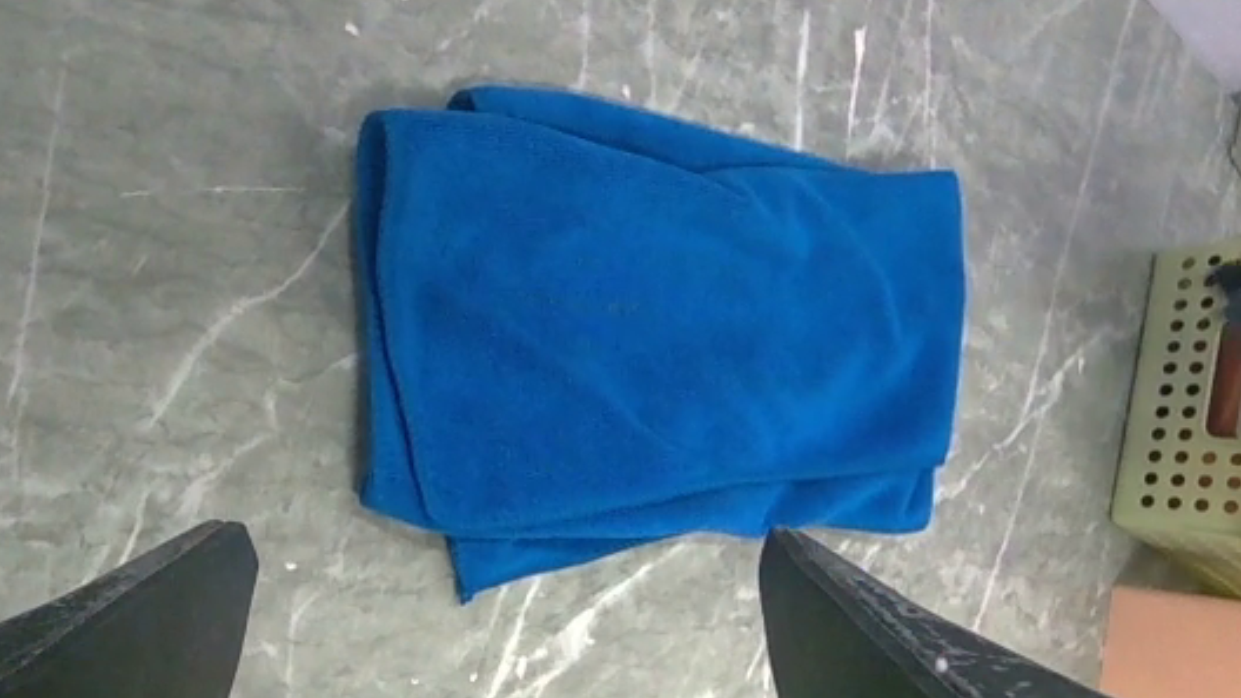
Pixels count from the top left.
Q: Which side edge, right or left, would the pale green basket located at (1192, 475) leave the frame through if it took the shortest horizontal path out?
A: right
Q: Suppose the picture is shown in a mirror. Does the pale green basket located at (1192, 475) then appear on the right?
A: no
